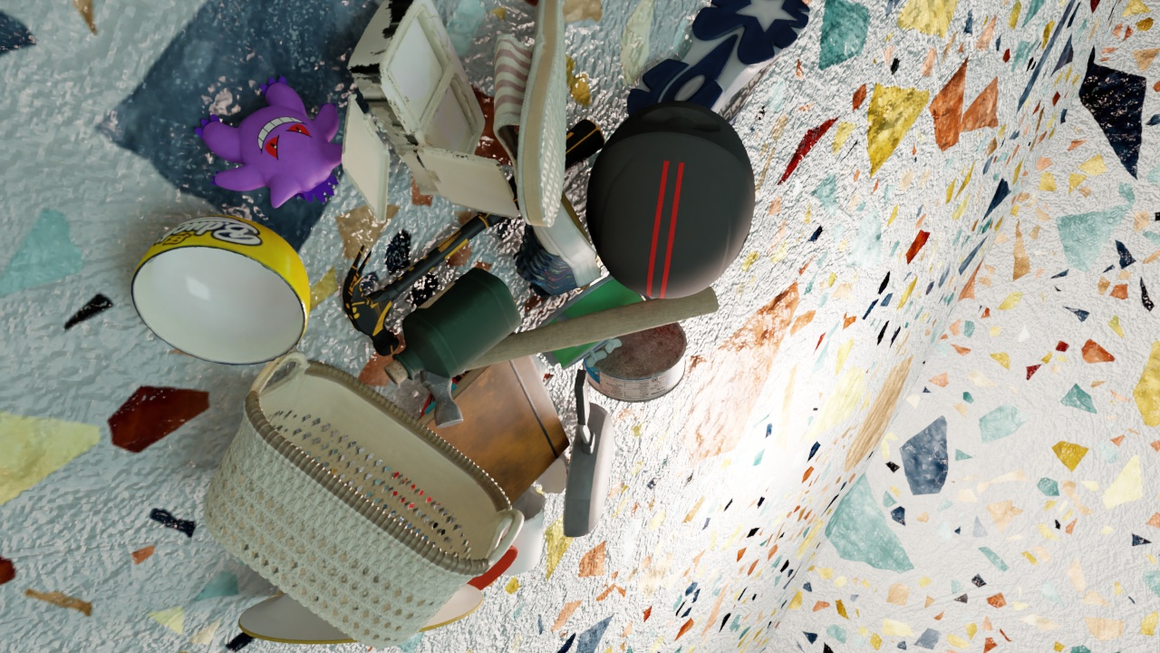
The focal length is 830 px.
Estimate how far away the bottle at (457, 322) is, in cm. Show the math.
Edges: (403, 367), (509, 289)
True size ≈ 12.3 cm
Apparent size = sqrt((509 - 403)^2 + (367 - 289)^2) = 132 px
Depth = focal length * true size / apparent size = 830 * 12.3 / 132 = 77.3 cm
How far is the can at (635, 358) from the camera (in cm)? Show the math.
Edges: (584, 369), (686, 343)
True size ≈ 13.1 cm
Apparent size = sqrt((686 - 584)^2 + (369 - 343)^2) = 105 px
Depth = focal length * true size / apparent size = 830 * 13.1 / 105 = 103.6 cm
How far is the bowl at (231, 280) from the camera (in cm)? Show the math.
Edges: (131, 289), (310, 290)
True size ≈ 13.1 cm
Apparent size = sqrt((310 - 131)^2 + (290 - 289)^2) = 179 px
Depth = focal length * true size / apparent size = 830 * 13.1 / 179 = 60.7 cm
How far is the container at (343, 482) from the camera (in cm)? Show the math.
Edges: (220, 462), (474, 609)
True size ≈ 24.9 cm
Apparent size = sqrt((474 - 220)^2 + (609 - 462)^2) = 293 px
Depth = focal length * true size / apparent size = 830 * 24.9 / 293 = 70.5 cm
